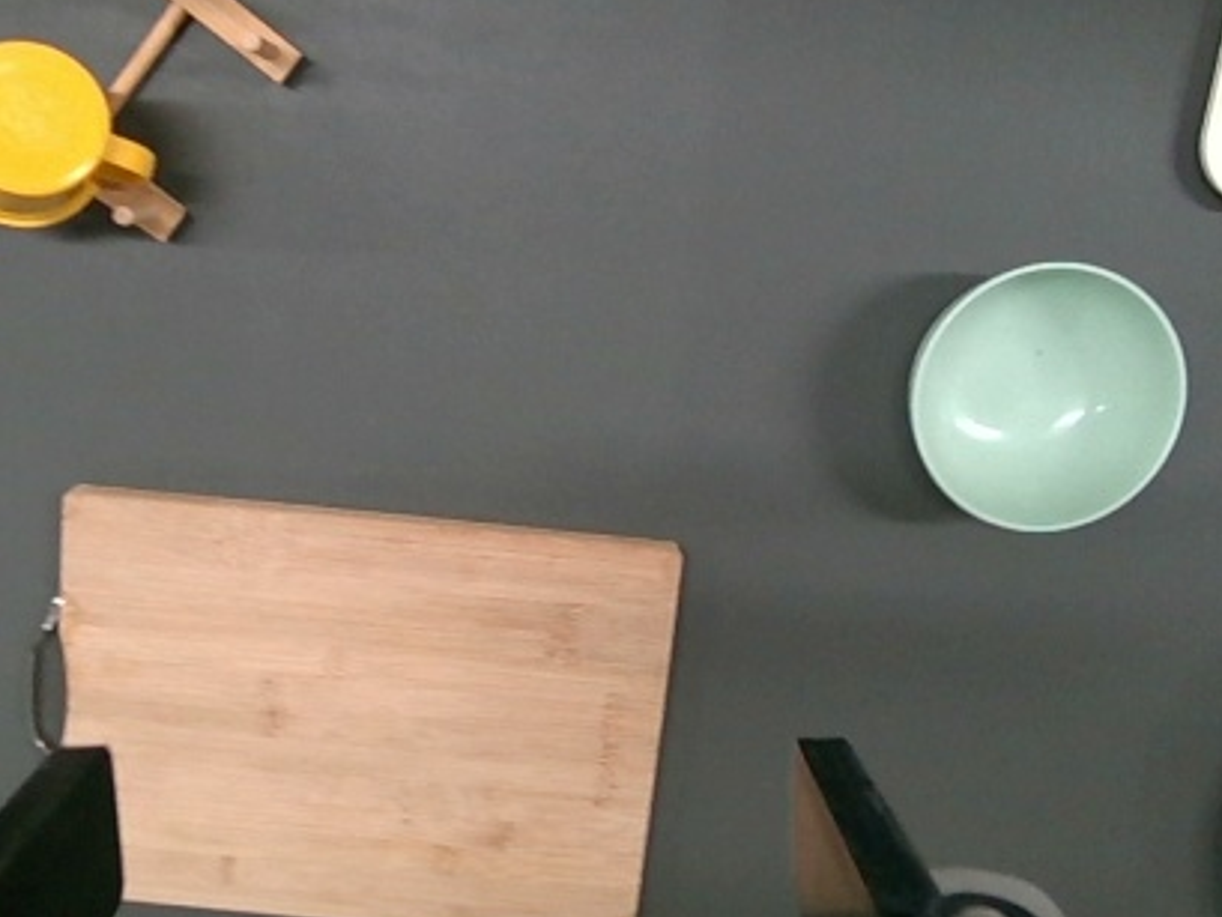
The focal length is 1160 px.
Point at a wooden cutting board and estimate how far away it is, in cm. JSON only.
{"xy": [366, 718], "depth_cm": 63.5}
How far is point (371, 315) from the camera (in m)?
0.610
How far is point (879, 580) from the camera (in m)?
0.636
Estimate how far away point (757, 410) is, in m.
0.619
